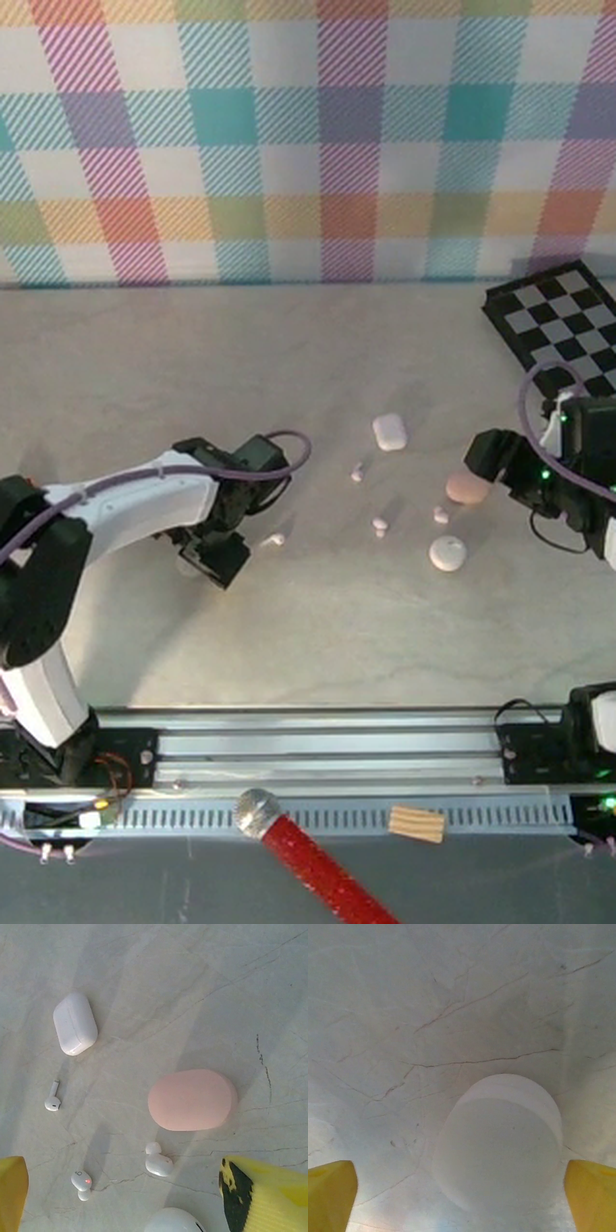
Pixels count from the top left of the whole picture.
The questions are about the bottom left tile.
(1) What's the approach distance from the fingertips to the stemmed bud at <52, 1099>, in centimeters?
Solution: 17.2
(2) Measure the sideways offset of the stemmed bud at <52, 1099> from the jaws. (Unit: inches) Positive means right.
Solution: -2.8
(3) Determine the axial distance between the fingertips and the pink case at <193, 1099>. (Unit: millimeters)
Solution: 81
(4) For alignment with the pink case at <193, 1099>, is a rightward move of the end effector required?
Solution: yep
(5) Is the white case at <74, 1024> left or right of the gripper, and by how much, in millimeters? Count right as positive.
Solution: -44
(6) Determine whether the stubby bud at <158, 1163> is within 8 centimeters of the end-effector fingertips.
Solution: nope
